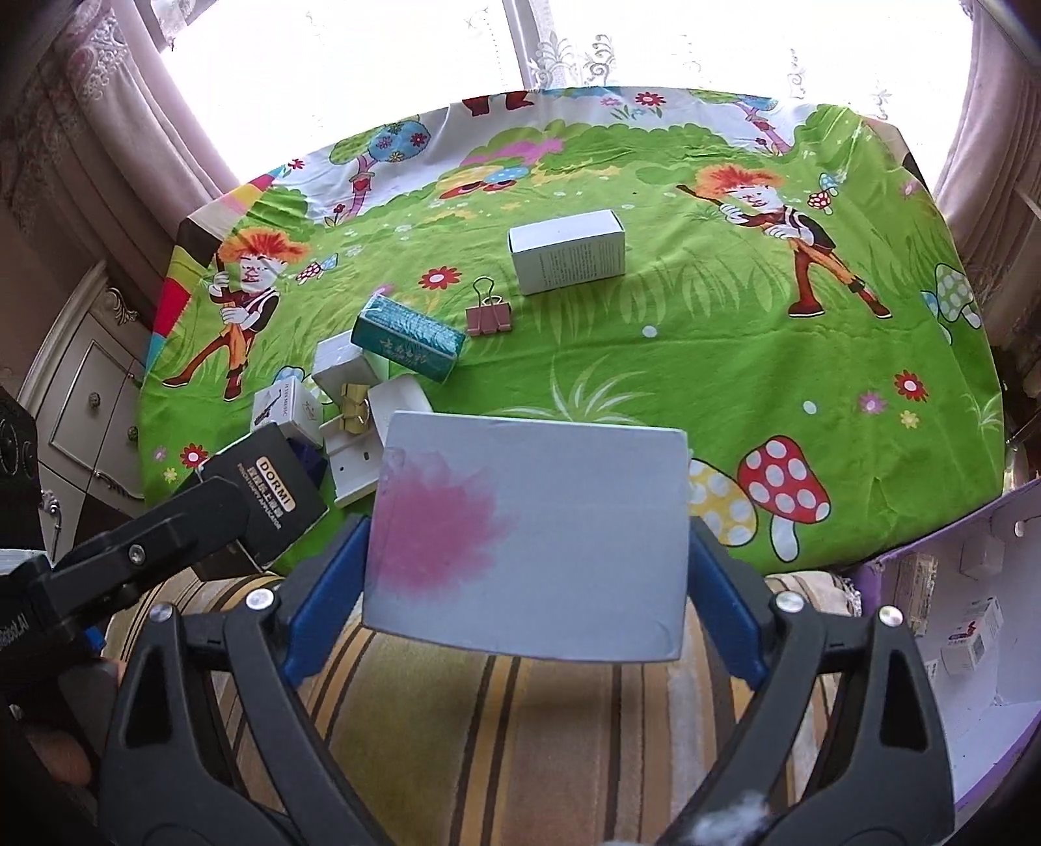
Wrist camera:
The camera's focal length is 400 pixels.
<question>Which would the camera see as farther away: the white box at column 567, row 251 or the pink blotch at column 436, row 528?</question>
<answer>the white box</answer>
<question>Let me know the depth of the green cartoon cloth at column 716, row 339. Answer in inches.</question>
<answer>around 10 in</answer>
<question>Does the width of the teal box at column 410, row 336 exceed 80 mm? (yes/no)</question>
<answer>no</answer>
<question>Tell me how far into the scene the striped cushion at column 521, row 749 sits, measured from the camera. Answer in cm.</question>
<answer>around 9 cm</answer>
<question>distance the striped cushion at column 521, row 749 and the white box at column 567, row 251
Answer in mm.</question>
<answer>around 284 mm</answer>
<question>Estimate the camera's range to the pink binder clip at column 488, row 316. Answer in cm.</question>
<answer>around 28 cm</answer>
